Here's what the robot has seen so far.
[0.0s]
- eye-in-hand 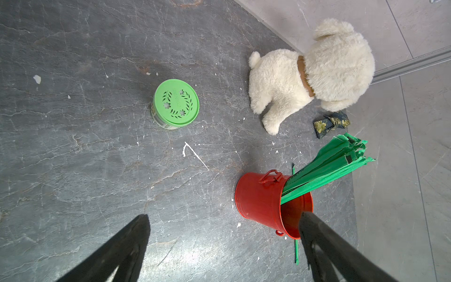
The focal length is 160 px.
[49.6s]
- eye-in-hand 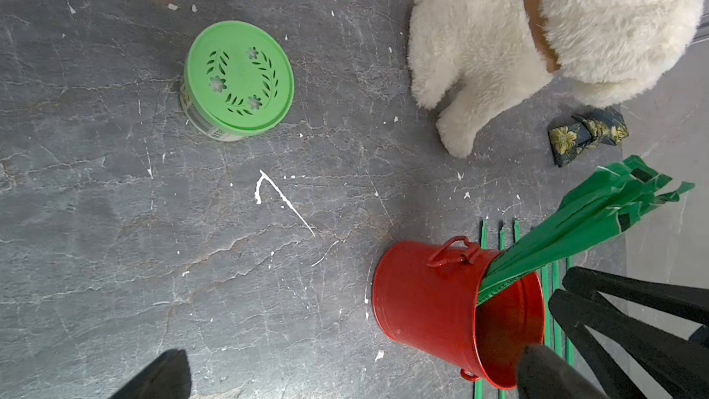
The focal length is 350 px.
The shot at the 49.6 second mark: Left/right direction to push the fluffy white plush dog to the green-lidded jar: left.
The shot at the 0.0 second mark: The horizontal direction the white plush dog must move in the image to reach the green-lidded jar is left.
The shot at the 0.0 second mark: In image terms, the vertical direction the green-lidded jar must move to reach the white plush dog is up.
